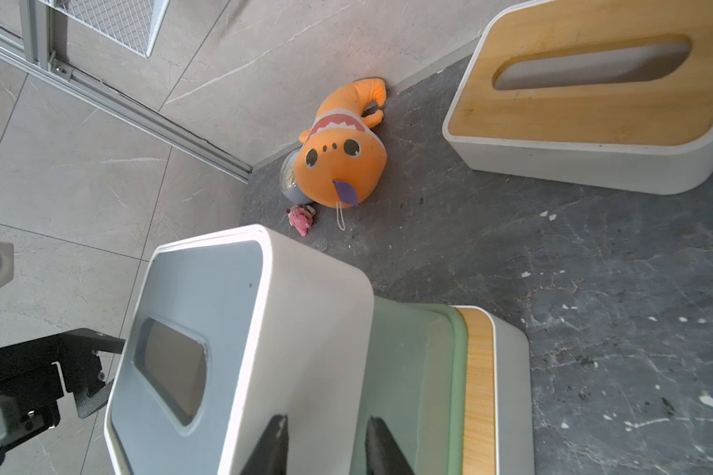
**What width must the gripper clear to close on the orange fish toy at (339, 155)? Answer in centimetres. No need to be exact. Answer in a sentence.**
The real width of the orange fish toy at (339, 155) is roughly 11 centimetres.

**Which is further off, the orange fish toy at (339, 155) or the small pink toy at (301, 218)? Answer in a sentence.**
As for the orange fish toy at (339, 155) and the small pink toy at (301, 218), the farther away is the small pink toy.

